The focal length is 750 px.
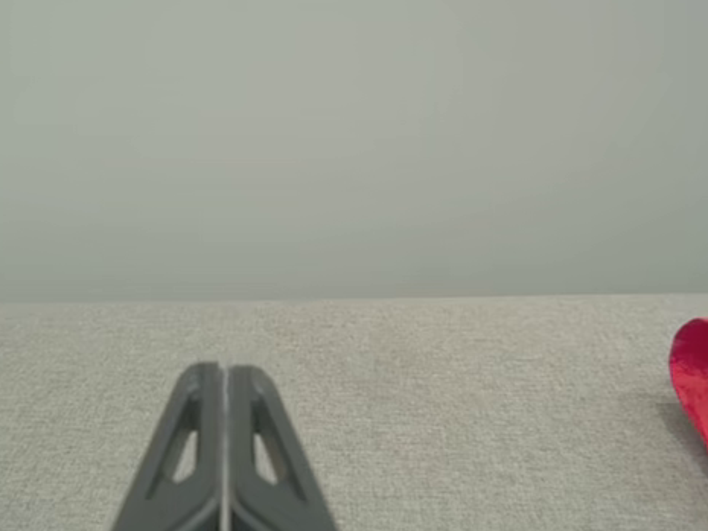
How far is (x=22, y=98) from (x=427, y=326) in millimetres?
435

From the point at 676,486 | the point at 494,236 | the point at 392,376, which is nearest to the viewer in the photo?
the point at 676,486

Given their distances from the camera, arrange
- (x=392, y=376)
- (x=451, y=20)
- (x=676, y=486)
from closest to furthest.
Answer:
1. (x=676, y=486)
2. (x=392, y=376)
3. (x=451, y=20)

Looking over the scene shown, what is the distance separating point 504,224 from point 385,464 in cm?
42.2

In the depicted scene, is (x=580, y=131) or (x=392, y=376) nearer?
(x=392, y=376)

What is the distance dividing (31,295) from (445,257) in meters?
0.417

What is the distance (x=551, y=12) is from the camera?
635mm

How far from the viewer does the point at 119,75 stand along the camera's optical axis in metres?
0.642

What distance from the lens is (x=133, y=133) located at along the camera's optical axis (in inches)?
26.21

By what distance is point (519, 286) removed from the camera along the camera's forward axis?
736mm

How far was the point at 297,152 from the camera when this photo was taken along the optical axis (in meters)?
0.677

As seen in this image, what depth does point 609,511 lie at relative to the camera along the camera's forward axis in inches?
12.02

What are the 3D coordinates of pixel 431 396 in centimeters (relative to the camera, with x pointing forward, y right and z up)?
(37.5, 3.6, -6.4)

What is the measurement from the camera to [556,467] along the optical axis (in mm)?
328

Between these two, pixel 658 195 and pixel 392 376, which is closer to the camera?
pixel 392 376

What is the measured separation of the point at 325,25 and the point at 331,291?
0.244 m

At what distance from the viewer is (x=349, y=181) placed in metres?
0.689

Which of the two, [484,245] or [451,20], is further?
[484,245]

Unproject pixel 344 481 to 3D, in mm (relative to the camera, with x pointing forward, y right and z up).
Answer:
(311, -4, -90)

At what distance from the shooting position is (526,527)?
0.294 metres

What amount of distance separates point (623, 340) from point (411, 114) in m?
0.299

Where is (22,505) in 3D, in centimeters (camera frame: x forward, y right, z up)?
(28.5, -13.6, -10.0)

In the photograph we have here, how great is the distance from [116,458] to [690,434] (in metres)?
0.251
